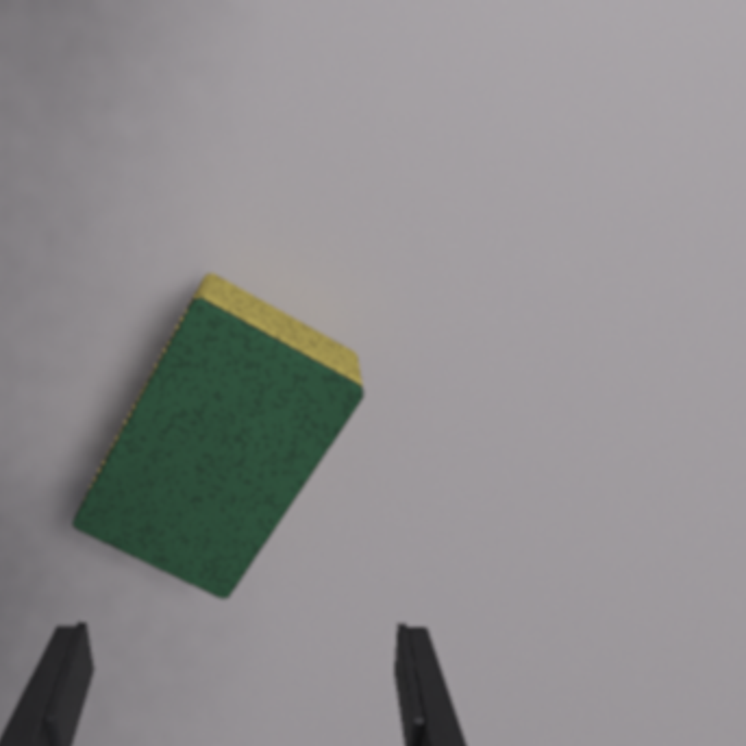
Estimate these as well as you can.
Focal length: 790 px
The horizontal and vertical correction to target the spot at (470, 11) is 6.5 centimetres to the right and 10.2 centimetres up.
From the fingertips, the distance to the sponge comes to 13.5 centimetres.
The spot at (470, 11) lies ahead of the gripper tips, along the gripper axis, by 17.7 centimetres.
